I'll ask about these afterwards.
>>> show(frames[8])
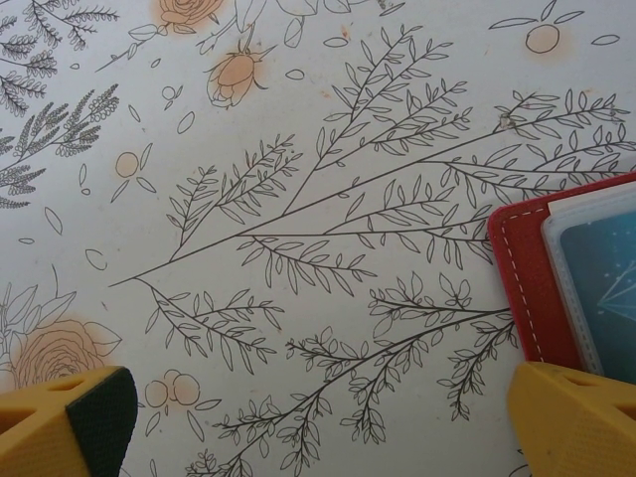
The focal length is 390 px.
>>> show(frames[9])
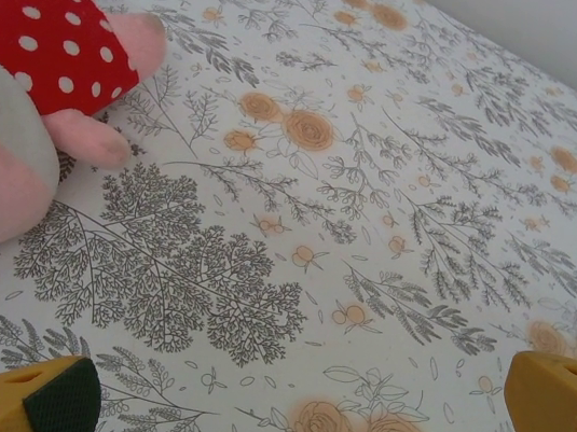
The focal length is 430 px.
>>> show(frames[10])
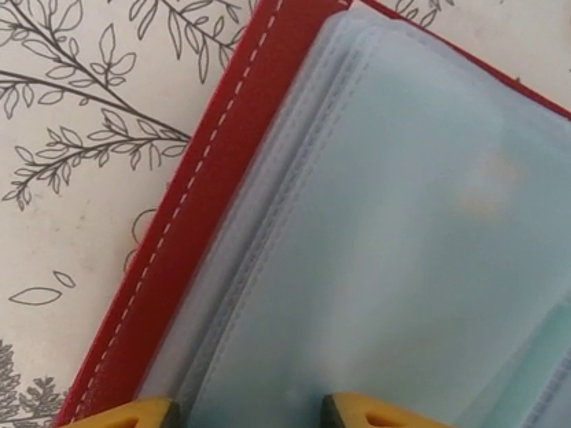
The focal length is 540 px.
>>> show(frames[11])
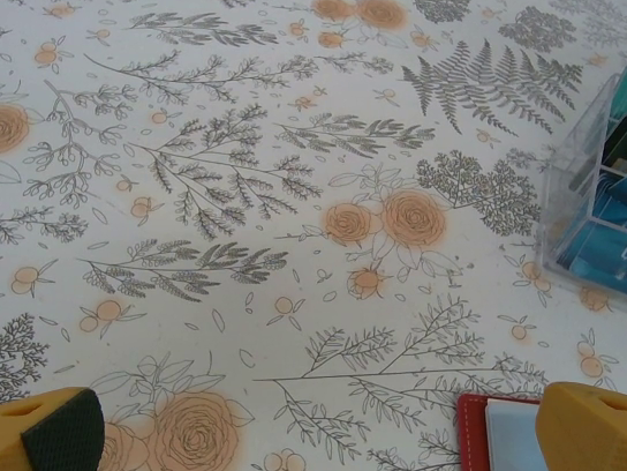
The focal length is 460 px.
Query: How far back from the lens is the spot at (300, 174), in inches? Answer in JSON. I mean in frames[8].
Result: {"value_in": 5}
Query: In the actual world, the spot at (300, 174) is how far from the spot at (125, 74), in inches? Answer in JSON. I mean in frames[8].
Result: {"value_in": 3}
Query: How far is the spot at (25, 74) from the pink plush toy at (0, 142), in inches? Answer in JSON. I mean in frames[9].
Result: {"value_in": 2}
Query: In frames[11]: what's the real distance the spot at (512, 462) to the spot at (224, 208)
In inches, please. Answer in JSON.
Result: {"value_in": 8}
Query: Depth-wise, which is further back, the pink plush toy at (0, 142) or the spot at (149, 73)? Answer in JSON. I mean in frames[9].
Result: {"value": "spot at (149, 73)"}
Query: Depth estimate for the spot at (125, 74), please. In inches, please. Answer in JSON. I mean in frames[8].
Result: {"value_in": 6}
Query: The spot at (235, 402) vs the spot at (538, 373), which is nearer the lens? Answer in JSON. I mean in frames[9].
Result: {"value": "spot at (538, 373)"}
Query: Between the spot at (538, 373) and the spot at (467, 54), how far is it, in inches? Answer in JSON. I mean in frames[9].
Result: {"value_in": 17}
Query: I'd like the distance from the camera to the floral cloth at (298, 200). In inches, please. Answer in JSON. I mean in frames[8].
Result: {"value_in": 5}
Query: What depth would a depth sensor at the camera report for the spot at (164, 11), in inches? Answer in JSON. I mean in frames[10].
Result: {"value_in": 4}
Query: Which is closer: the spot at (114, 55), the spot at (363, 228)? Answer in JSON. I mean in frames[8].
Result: {"value": "spot at (363, 228)"}
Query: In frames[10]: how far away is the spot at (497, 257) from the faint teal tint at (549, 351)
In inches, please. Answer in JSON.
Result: {"value_in": 1}
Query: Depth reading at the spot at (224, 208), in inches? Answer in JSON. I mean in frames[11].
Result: {"value_in": 11}
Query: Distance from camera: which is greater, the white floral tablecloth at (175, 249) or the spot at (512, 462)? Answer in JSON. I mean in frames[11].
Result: {"value": "white floral tablecloth at (175, 249)"}
